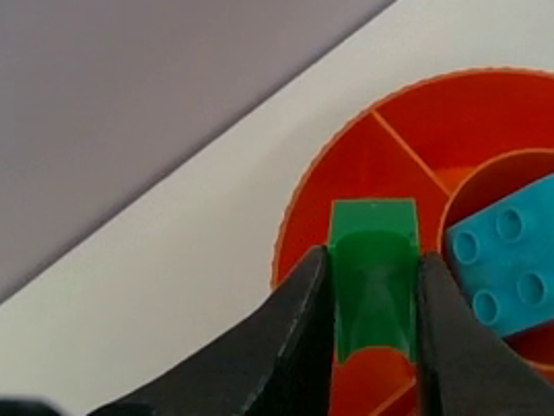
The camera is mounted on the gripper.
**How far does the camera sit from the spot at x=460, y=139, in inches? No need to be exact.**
11 in.

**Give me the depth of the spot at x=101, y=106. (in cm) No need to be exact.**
29 cm.

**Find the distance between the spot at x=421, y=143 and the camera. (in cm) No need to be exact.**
26 cm.

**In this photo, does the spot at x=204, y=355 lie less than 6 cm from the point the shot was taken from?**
No.

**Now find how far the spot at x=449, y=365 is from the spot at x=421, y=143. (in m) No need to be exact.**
0.18 m.

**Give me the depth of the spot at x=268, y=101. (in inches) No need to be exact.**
14 in.

